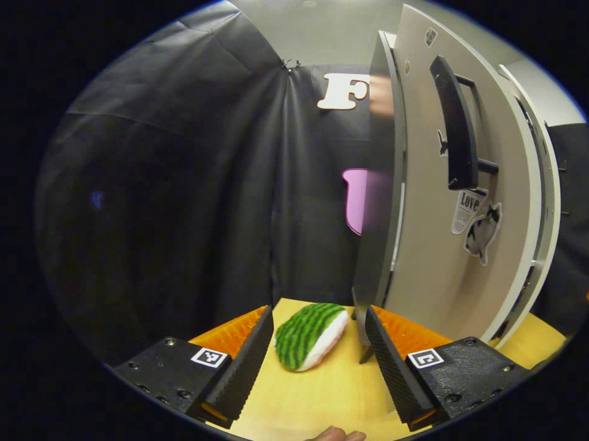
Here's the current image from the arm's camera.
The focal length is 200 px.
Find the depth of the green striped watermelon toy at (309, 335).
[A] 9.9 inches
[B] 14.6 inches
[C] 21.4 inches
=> [B]
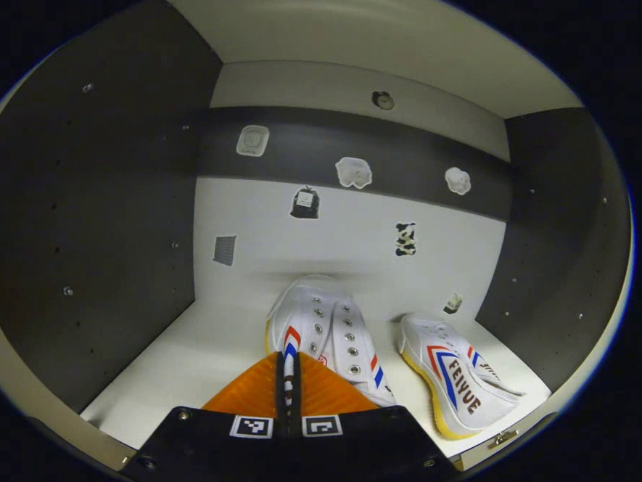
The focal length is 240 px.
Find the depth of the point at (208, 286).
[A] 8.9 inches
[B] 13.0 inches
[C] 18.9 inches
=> [B]
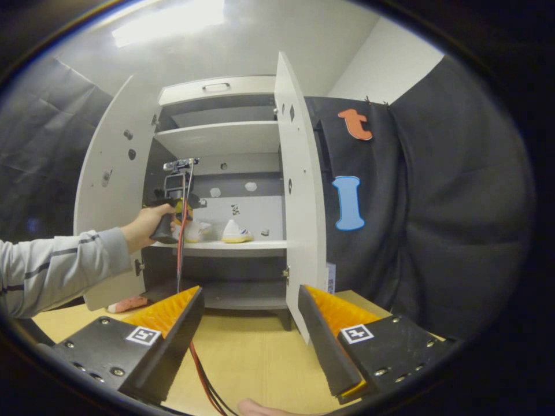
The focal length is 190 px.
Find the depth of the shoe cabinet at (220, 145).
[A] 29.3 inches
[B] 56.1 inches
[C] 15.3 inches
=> [A]
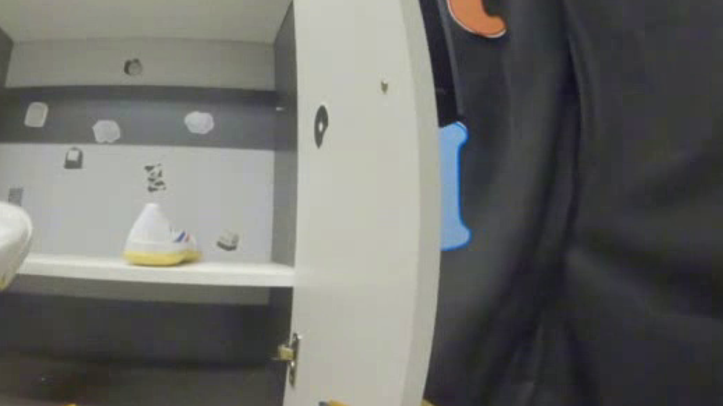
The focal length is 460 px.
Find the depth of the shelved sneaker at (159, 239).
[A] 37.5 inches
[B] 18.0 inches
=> [B]
